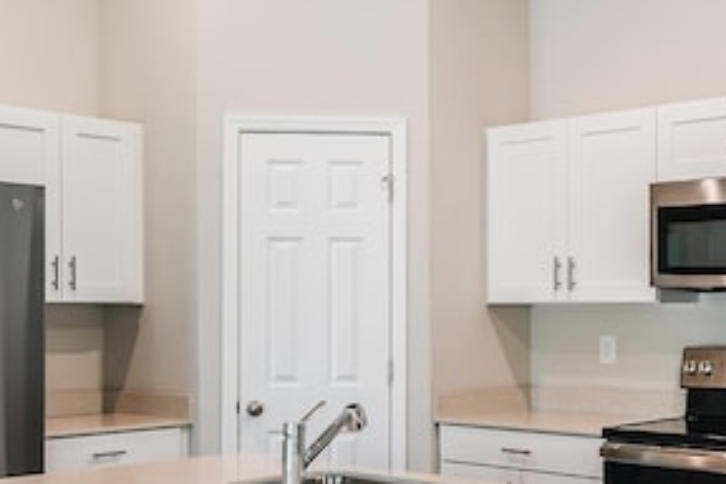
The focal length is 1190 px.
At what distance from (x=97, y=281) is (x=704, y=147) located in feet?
7.91

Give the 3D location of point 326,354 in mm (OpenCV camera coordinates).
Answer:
(-141, 443, 4715)

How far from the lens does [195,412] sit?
4665 mm

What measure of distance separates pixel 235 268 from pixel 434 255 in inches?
31.0

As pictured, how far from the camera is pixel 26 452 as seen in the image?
4113mm

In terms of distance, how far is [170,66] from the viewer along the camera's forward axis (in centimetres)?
489

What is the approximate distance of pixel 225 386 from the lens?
4.65 meters

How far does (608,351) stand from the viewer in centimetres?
486

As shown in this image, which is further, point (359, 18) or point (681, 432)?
point (359, 18)

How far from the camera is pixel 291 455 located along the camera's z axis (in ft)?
8.59

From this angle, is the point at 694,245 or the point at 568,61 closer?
the point at 694,245

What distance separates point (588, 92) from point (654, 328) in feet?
3.39

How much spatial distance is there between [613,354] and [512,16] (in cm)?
150

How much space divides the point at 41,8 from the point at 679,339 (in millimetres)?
3022

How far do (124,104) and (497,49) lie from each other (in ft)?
5.25

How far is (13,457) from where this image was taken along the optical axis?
4076 millimetres

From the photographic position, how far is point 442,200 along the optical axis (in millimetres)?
4817

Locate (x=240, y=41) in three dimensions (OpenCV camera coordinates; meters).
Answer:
(-0.47, -0.78, 4.73)

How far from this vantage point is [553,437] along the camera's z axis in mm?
4368

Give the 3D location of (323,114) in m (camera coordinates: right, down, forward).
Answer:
(-0.15, -0.50, 4.75)
